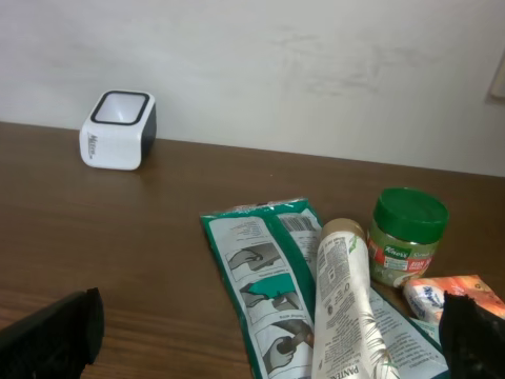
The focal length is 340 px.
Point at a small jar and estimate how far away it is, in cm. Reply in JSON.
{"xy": [409, 221], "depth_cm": 30.5}
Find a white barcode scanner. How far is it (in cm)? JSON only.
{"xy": [117, 133], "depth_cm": 49.0}
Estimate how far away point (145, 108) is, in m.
0.536
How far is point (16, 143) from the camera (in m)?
0.563
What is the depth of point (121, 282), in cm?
32.2
